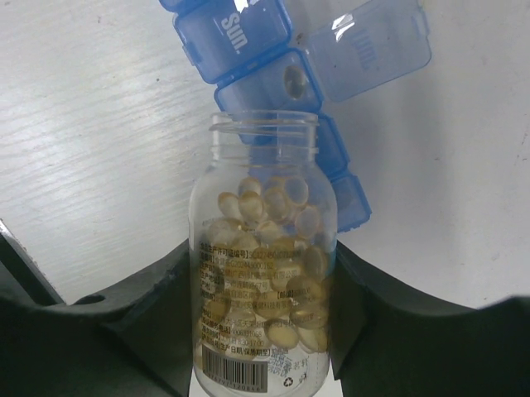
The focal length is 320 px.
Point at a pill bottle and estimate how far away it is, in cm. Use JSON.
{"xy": [263, 204], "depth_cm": 9.4}
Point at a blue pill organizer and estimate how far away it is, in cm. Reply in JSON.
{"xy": [243, 50], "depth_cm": 12.0}
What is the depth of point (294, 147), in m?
0.100
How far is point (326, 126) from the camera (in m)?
0.134
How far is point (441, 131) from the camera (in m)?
0.155
